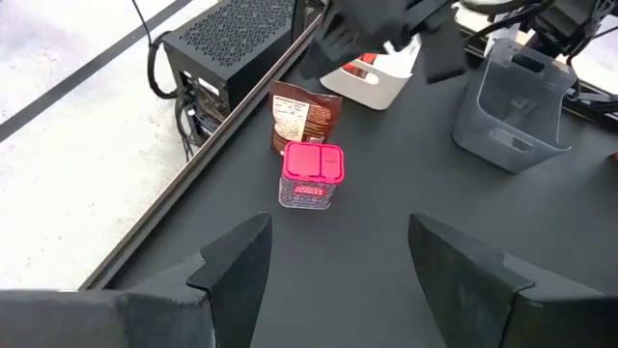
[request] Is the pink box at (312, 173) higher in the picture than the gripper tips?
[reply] yes
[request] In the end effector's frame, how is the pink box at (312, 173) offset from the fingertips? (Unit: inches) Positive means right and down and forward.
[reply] (-0.4, 2.2, 8.6)
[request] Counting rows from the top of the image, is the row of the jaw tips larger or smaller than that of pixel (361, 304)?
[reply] smaller
